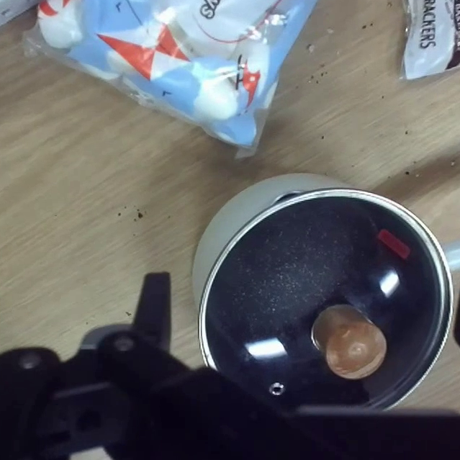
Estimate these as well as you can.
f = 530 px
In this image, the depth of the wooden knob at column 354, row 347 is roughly 291 mm.
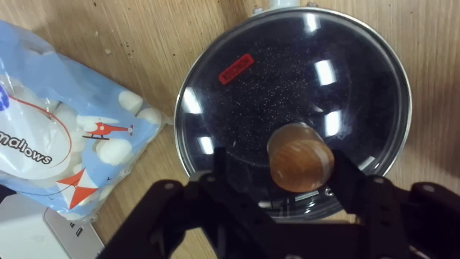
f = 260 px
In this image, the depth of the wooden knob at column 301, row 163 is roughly 140 mm.
